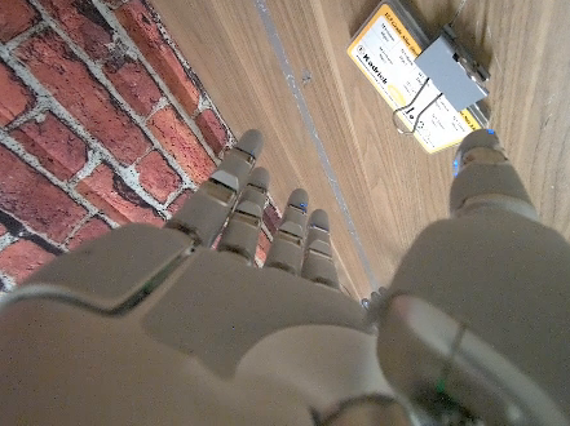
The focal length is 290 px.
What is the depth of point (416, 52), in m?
0.227
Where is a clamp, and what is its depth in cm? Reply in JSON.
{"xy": [451, 67], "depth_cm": 20.4}
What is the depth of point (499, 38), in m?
0.197
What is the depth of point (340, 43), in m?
0.284
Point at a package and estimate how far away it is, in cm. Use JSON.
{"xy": [402, 71], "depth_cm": 24.5}
